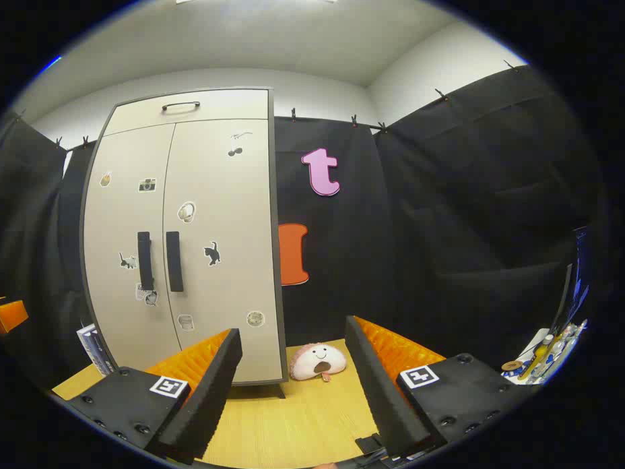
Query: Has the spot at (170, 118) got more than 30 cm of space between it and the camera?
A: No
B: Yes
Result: B: Yes
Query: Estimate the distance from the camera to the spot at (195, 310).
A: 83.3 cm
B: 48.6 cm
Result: B: 48.6 cm
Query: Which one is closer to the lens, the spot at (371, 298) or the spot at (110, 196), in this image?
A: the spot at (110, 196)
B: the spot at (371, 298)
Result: A: the spot at (110, 196)
